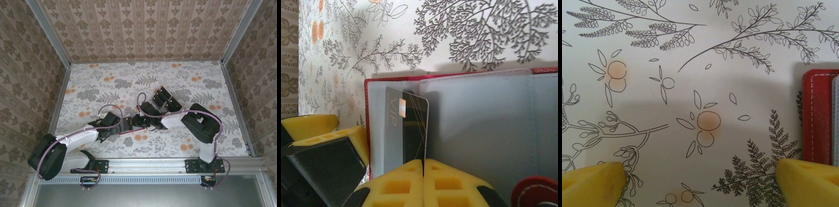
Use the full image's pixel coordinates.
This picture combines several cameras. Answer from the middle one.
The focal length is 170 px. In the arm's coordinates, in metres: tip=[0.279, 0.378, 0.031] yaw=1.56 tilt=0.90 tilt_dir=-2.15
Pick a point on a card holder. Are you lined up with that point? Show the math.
Card holder: pixel (480, 112)
Spot straight below the gripper: (437, 161)
Offset right in the image ≈ 0.028 m
Offset up in the image ≈ 0.030 m
Image right, in the arm's axes = (cos(yaw), sin(yaw)) = (cos(1.56), sin(1.56)) = (0.011, 1.000)
Image up, in the arm's axes = (-sin(yaw), cos(yaw)) = (-1.000, 0.011)
Move = offset right · image right + offset up · image up = 0.028 · (0.011, 1.000) + 0.030 · (-1.000, 0.011) = (-0.030, 0.028) m
New position = tip + move = (0.279, 0.378) + (-0.030, 0.028) = (0.249, 0.406) m
Length of the move = √((-0.030)² + 0.028²) = 0.041 m
Lined up (within 0.02 m)? 0.041 ≥ 0.02, so no
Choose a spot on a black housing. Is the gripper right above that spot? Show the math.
Black housing: pixel (320, 172)
Spot straight below the gripper: (437, 161)
Offset right in the image ≈ -0.070 m
Offset up in the image ≈ -0.013 m
Image right, in the arm's axes = (cos(yaw), sin(yaw)) = (cos(1.56), sin(1.56)) = (0.011, 1.000)
Image up, in the arm's axes = (-sin(yaw), cos(yaw)) = (-1.000, 0.011)
Move = offset right · image right + offset up · image up = -0.070 · (0.011, 1.000) + (-0.013) · (-1.000, 0.011) = (0.012, -0.070) m
New position = tip + move = (0.279, 0.378) + (0.012, -0.070) = (0.291, 0.308) m
Length of the move = √(0.012² + (-0.070)²) = 0.071 m
Lined up (within 0.02 m)? 0.071 ≥ 0.02, so no
